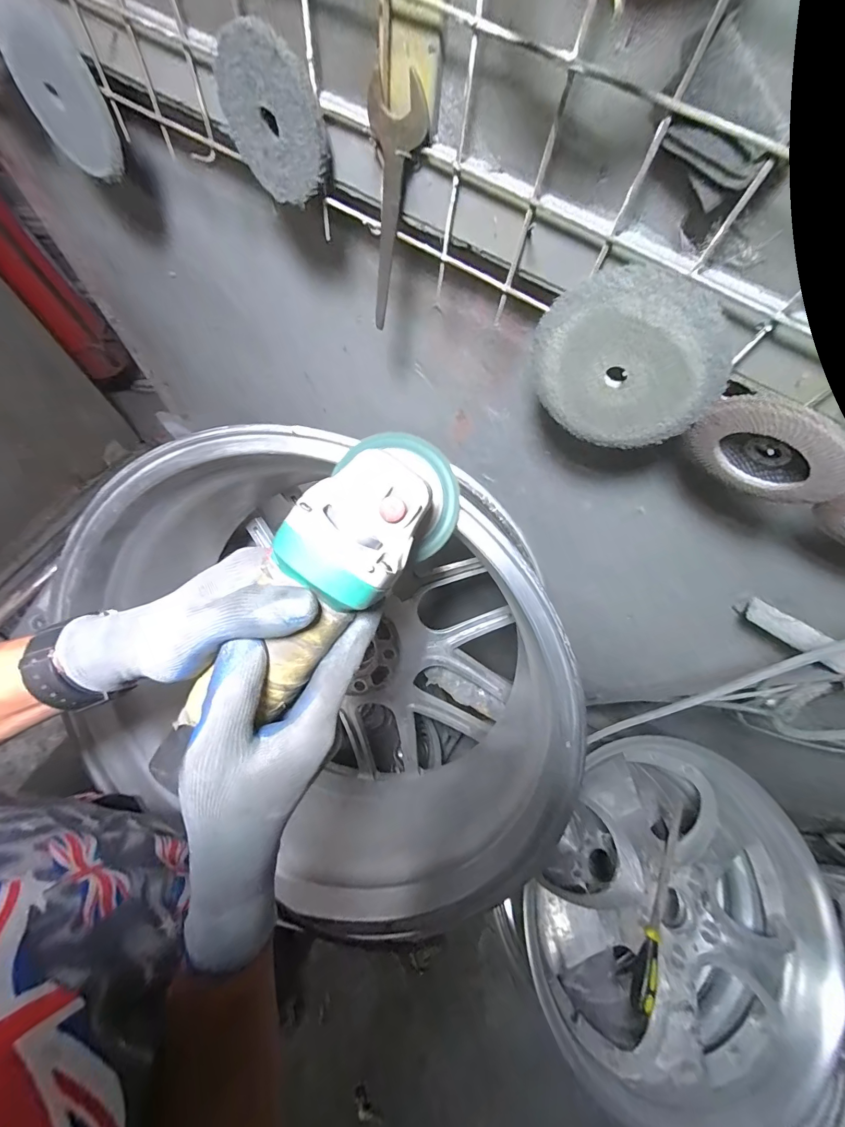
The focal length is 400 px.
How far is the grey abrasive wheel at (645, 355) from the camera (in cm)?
28.9
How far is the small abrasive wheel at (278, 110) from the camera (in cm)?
28.0
